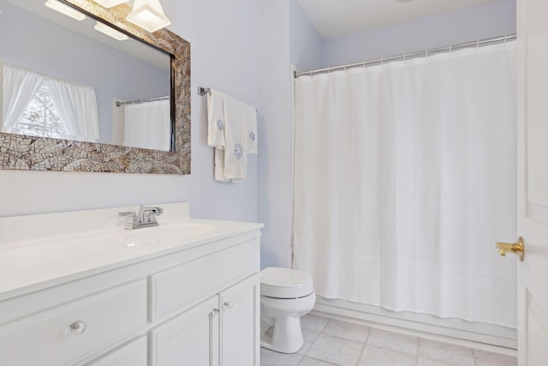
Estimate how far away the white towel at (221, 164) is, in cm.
190.7
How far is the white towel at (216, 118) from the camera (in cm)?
179.7
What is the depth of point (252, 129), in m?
2.141
